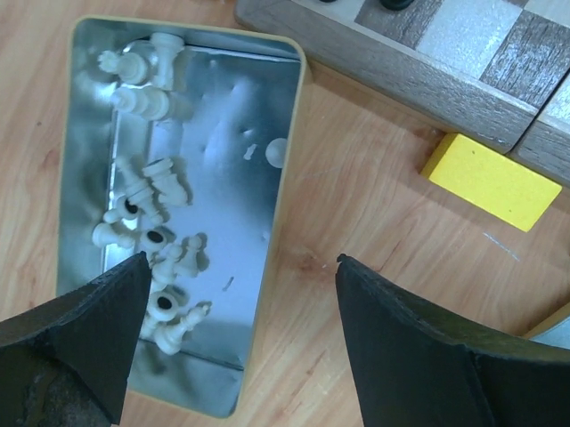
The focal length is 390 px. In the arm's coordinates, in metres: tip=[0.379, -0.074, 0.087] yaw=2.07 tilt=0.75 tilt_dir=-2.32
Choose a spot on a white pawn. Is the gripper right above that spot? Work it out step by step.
White pawn: at (185, 267)
Where the gripper would land: (266, 237)
Error right in the picture: about -0.054 m
Error up in the picture: about -0.028 m
Picture right, in the arm's axes = (cos(yaw), sin(yaw)) = (cos(2.07), sin(2.07)) = (-0.479, 0.878)
Picture up, in the arm's axes = (-sin(yaw), cos(yaw)) = (-0.878, -0.479)
Move = error right * picture right + error up * picture up = -0.054 * (-0.479, 0.878) + (-0.028) * (-0.878, -0.479) = (0.050, -0.034) m
New position = tip + move = (0.379, -0.074) + (0.050, -0.034) = (0.429, -0.108) m
Length of the move = sqrt(0.050^2 + (-0.034)^2) = 0.060 m
Lined up (within 0.02 m)? 0.060 >= 0.02, so no
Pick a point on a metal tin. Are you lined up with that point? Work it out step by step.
Metal tin: at (240, 68)
Where the gripper would land: (266, 237)
Error right in the picture: about -0.023 m
Error up in the picture: about 0.085 m
Picture right, in the arm's axes = (cos(yaw), sin(yaw)) = (cos(2.07), sin(2.07)) = (-0.479, 0.878)
Picture up, in the arm's axes = (-sin(yaw), cos(yaw)) = (-0.878, -0.479)
Move = error right * picture right + error up * picture up = -0.023 * (-0.479, 0.878) + 0.085 * (-0.878, -0.479) = (-0.064, -0.061) m
New position = tip + move = (0.379, -0.074) + (-0.064, -0.061) = (0.315, -0.135) m
Length of the move = sqrt((-0.064)^2 + (-0.061)^2) = 0.088 m
Lined up (within 0.02 m)? 0.088 >= 0.02, so no
